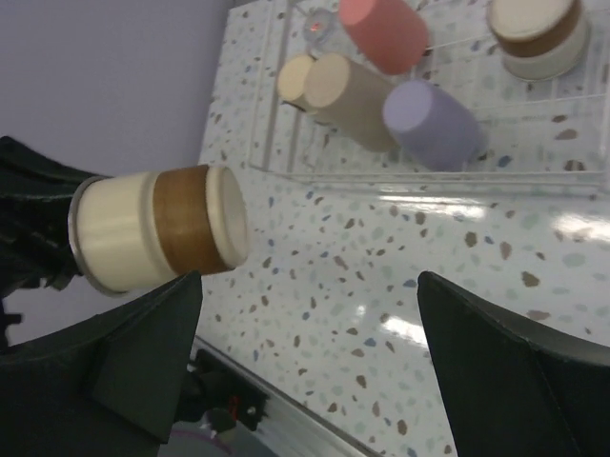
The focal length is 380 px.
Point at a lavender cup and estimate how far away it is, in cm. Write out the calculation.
Pixel: (430, 124)
Edge pixels: (406, 152), (457, 101)
Apparent span = √((457 − 406)² + (152 − 101)²) = 72 px
Actual span ≈ 6.9 cm
Depth = focal length × actual span ÷ apparent span = 380 × 6.9 ÷ 72 = 36.4 cm
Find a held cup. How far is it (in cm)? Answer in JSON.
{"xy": [158, 228], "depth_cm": 20.2}
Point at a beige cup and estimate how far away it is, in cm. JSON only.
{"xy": [348, 90], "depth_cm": 38.0}
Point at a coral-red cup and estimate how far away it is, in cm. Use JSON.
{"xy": [385, 33], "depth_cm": 41.8}
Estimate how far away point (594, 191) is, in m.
0.381
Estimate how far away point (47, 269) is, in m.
0.262
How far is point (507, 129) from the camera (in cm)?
43.8
